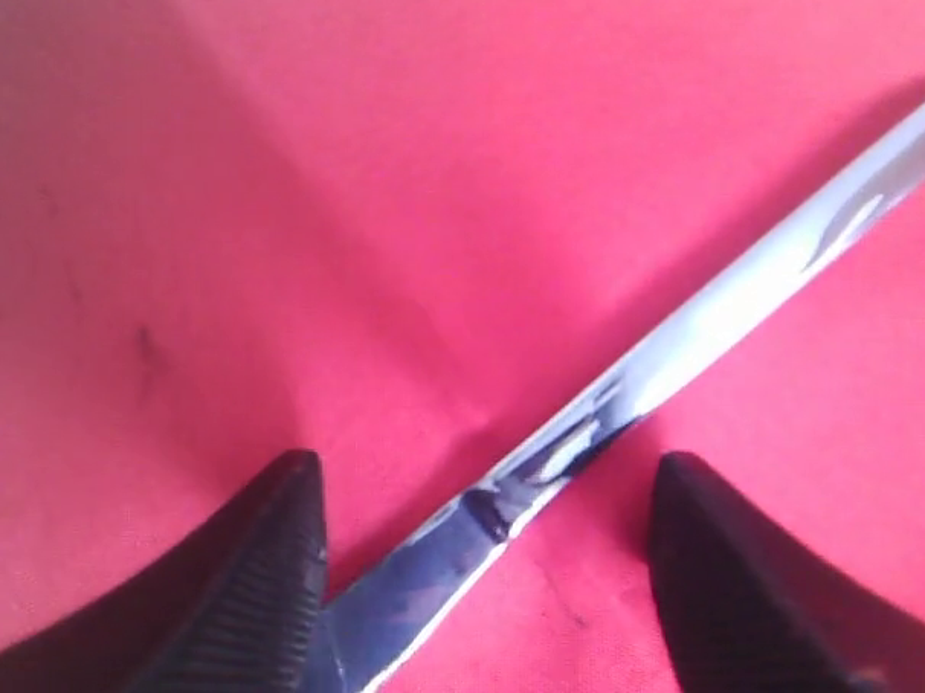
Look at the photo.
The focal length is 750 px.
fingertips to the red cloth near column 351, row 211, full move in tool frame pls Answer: left by 24 mm, up by 43 mm and forward by 23 mm
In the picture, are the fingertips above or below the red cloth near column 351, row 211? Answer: below
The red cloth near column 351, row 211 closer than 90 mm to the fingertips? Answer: yep
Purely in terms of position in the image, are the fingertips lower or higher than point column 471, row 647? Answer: higher
